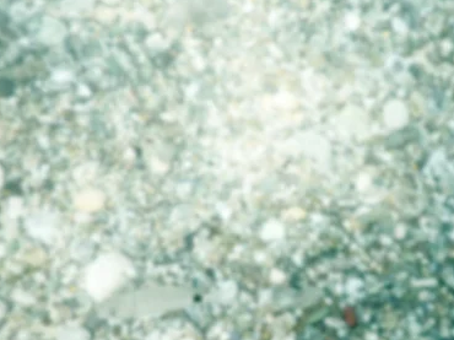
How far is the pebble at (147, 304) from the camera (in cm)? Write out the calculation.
Opposite edges: (99, 308), (195, 296)
Physical size ≈ 5.3 cm
Size in the image = √((195 - 99)² + (308 - 296)²) = 97 px
Focal length ≈ 720 px
Distance = focal length · physical size / size in the image = 720 · 5.3 / 97 = 39.3 cm
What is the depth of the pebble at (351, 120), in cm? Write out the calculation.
Opposite edges: (354, 104), (354, 139)
Physical size ≈ 2.1 cm
Size in the image = 139 - 104 = 35 px
Distance = focal length · physical size / size in the image = 720 · 2.1 / 35 = 43.2 cm
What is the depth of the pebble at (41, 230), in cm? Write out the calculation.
Opposite edges: (23, 223), (60, 223)
Physical size ≈ 2.1 cm
Size in the image = 60 - 23 = 37 px
Distance = focal length · physical size / size in the image = 720 · 2.1 / 37 = 40.9 cm
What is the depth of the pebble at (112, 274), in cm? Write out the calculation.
Opposite edges: (85, 290), (128, 257)
Physical size ≈ 3.0 cm
Size in the image = √((128 - 85)² + (290 - 257)²) = 54 px
Distance = focal length · physical size / size in the image = 720 · 3.0 / 54 = 40.0 cm
